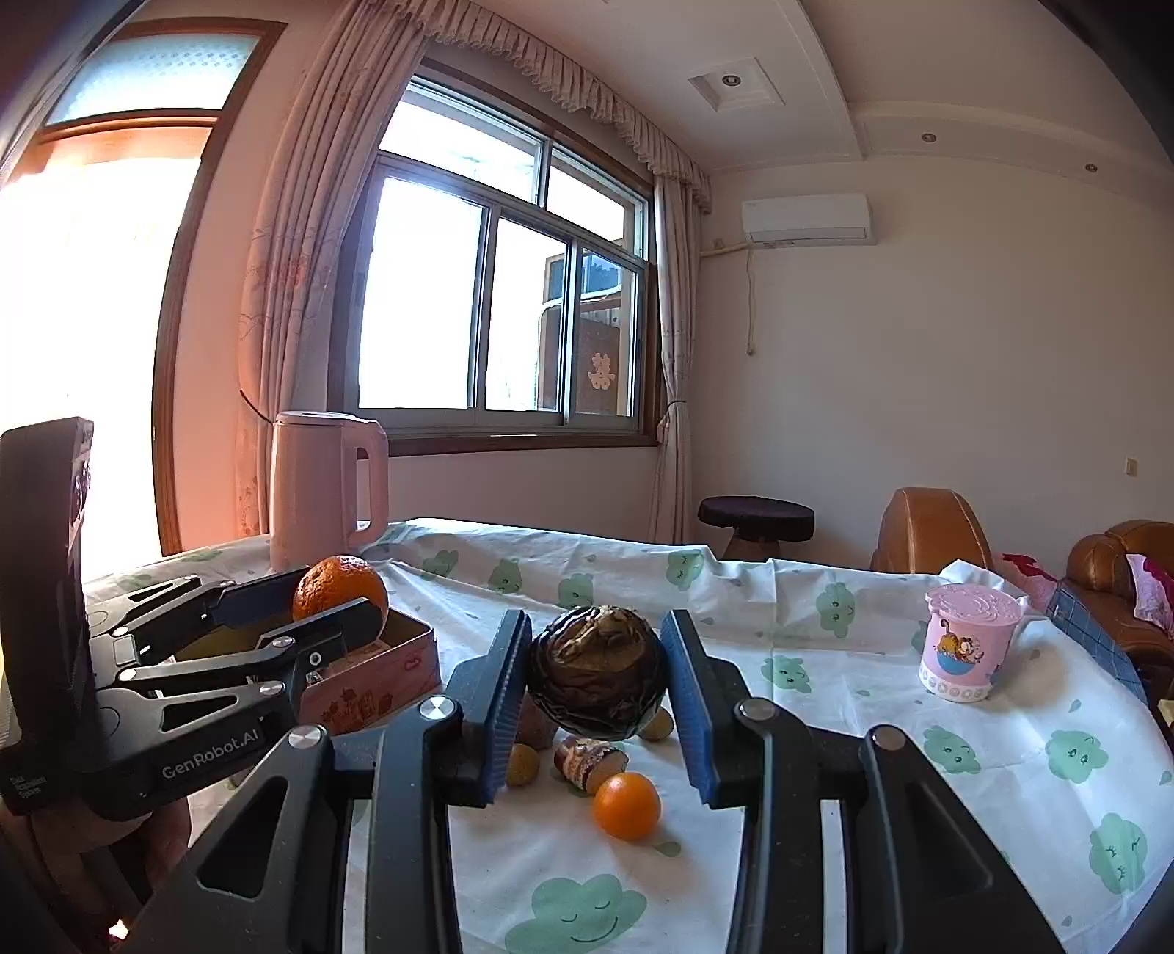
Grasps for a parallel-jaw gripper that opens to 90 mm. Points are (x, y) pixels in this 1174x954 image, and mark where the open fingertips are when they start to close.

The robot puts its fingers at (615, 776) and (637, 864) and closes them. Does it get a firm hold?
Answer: No

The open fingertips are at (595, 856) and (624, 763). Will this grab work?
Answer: No

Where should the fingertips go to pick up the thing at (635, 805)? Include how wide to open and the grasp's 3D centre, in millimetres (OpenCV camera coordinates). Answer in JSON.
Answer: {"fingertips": [[572, 811], [678, 823]], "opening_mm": 57, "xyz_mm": [17, 165, 196]}

